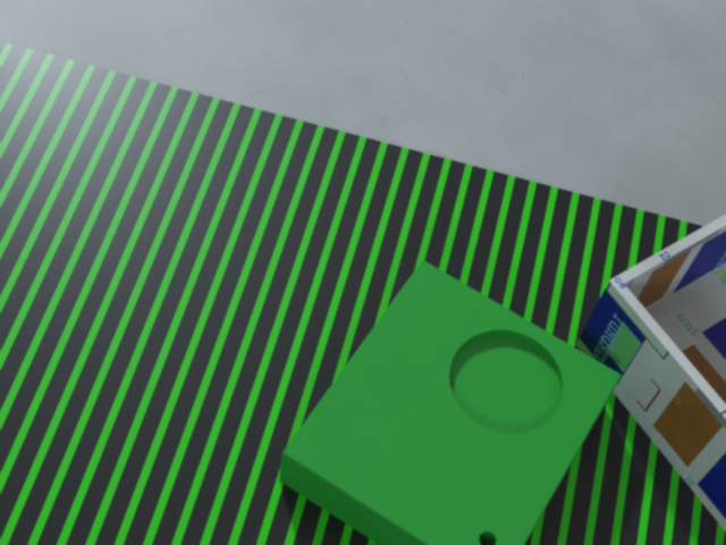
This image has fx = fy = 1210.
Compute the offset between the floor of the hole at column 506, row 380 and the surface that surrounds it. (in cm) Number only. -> 0.4
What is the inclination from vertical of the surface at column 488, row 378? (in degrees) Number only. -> 90
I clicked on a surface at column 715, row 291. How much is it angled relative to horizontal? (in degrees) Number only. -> 0
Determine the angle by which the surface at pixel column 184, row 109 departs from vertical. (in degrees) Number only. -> 90
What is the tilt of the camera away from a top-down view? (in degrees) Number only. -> 32
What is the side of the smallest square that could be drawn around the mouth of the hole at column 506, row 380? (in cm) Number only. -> 4.3
